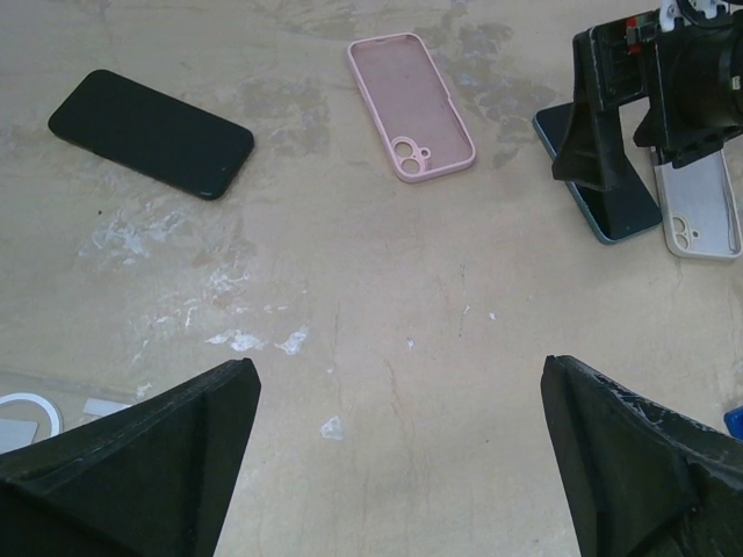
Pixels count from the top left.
fingertips to the pink case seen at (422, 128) along approach axis: 12.8 inches
the pink case sideways correction: 0.1 inches to the right
